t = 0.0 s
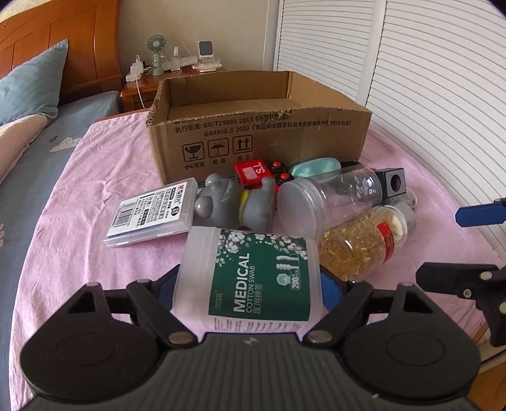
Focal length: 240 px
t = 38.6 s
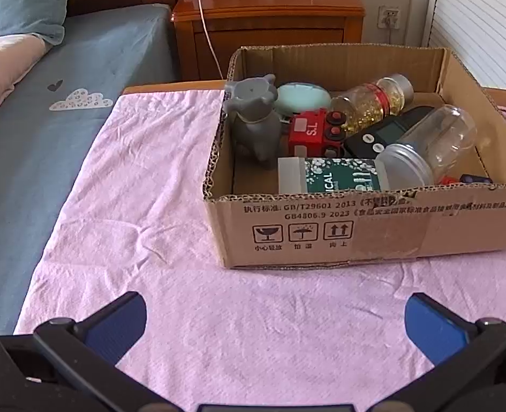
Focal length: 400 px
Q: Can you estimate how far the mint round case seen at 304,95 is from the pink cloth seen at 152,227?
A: ~19.2 centimetres
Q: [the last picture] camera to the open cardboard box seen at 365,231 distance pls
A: ~26.9 centimetres
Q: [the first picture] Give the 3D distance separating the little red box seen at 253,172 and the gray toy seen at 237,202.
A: ~5.2 centimetres
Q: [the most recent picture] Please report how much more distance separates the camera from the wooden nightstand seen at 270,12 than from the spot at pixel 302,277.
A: ~57.5 centimetres
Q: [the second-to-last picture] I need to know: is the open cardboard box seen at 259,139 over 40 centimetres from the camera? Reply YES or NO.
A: NO
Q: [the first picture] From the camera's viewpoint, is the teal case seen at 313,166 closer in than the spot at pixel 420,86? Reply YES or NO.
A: YES
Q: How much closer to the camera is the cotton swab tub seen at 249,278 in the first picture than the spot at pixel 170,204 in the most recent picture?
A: 23.9 centimetres
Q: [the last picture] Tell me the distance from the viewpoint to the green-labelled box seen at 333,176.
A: ~28.8 centimetres
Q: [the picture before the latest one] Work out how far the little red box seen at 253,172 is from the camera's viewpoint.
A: ~22.1 centimetres
